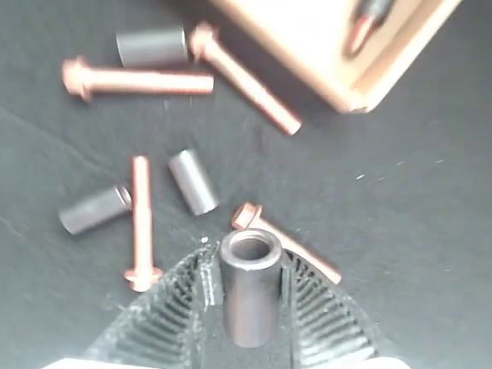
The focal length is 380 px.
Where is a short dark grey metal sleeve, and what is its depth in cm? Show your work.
Pixel: (250, 297)
Edge pixels: (251, 229), (251, 347)
Size in pixels = 347 - 229 = 118 px
Actual size: about 4.2 cm
Distance from the camera = focal length * actual size / size in pixels = 380 * 4.2 / 118 = 13.5 cm
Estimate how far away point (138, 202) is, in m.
0.21
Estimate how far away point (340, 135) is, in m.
0.23
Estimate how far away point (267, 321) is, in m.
0.13
